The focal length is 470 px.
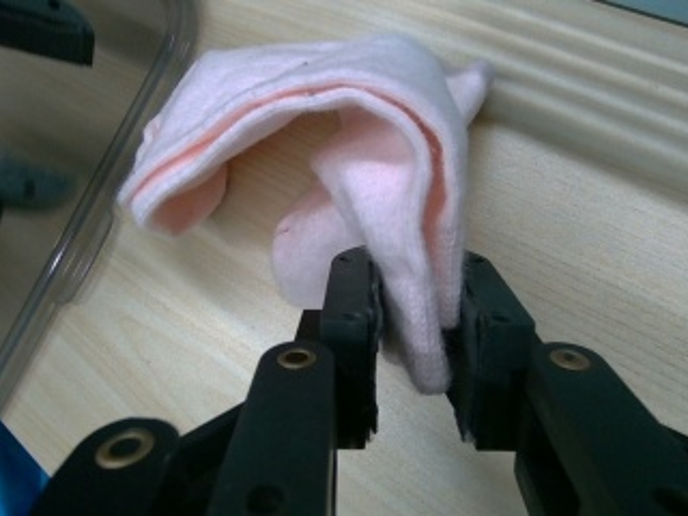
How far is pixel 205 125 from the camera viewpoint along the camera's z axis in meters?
0.107

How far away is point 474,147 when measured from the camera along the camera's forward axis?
5.57 inches

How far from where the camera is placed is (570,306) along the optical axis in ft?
0.406

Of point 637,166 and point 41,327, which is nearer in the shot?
point 637,166

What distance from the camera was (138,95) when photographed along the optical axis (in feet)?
0.649

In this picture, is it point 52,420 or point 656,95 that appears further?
point 52,420

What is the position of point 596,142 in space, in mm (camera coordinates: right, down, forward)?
(72, -33, 128)

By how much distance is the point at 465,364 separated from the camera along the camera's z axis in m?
0.080

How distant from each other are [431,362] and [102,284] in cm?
15.1

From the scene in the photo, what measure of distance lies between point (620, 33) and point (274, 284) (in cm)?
13.1

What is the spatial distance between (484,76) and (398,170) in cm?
6.7

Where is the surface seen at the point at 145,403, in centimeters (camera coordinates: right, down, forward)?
(-7.1, 5.2, 17.1)

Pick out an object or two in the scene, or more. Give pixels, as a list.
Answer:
- sock (342, 119)

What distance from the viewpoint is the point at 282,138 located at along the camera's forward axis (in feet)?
0.552

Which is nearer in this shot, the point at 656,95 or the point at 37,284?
the point at 656,95

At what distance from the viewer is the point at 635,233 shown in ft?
0.396

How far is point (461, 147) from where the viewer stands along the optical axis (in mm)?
89

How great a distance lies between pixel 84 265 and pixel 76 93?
0.081 m
